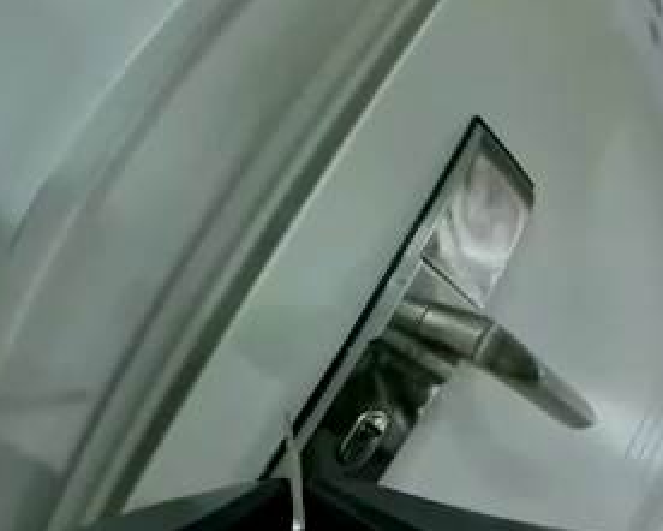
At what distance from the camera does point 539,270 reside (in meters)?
0.255

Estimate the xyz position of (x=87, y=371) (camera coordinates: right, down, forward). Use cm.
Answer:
(-11.9, 5.1, 14.9)

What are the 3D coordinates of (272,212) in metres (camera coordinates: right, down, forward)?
(-0.029, -0.027, 0.178)

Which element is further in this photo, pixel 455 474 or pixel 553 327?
pixel 553 327

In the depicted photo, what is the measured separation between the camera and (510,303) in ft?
0.800

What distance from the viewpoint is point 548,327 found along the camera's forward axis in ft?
0.873

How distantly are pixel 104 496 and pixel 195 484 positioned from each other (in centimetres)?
5.3

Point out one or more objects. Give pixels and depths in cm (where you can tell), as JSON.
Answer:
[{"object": "key", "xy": [296, 481]}, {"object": "door lock", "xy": [363, 428], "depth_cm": 18.7}]

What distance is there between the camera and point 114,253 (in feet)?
0.499

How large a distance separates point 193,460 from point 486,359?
0.152 metres

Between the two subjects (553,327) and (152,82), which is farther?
(553,327)

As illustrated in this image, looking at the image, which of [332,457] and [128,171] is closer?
[128,171]

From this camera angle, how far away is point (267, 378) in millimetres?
173

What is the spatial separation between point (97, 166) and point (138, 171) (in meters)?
0.019

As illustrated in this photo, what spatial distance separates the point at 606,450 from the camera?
35.1 centimetres

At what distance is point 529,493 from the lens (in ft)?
0.942

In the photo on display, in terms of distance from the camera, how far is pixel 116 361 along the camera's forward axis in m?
0.155

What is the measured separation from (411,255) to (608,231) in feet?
0.770
